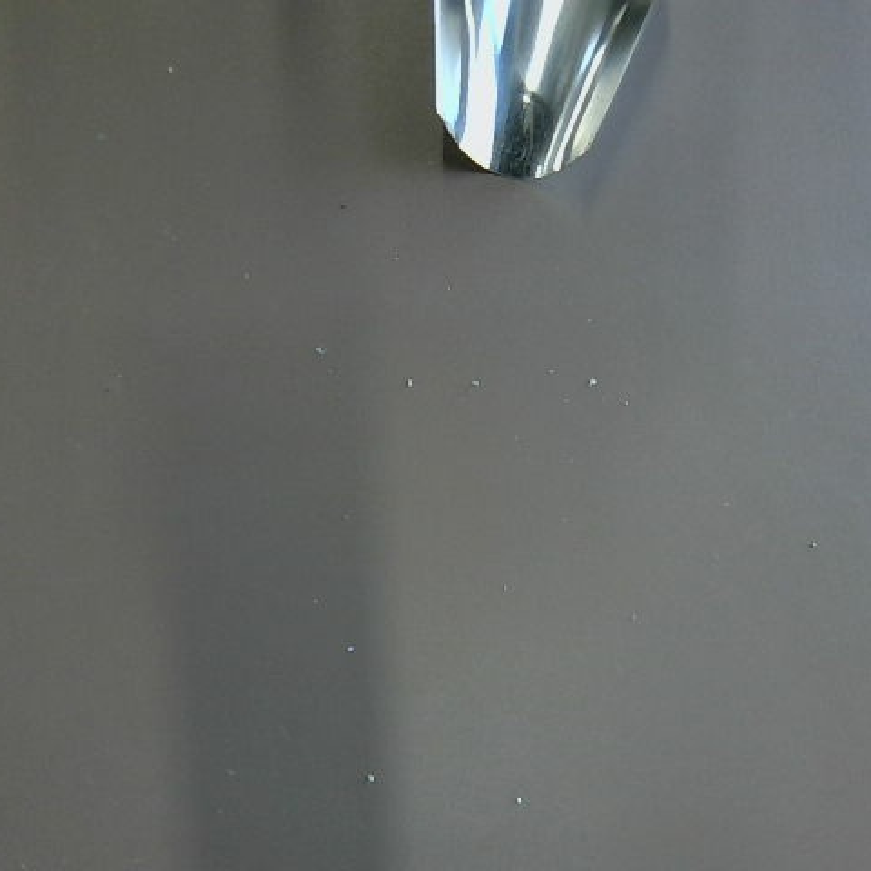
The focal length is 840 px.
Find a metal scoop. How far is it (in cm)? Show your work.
Location: (538, 82)
Edges: (436, 89), (617, 89)
Apparent span = 617 - 436 = 181 px
True span ≈ 7.6 cm
Depth = focal length × true span / apparent span = 840 × 7.6 / 181 = 35.3 cm
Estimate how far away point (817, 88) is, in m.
0.37
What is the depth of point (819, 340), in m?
0.37
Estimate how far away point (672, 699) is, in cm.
37.3
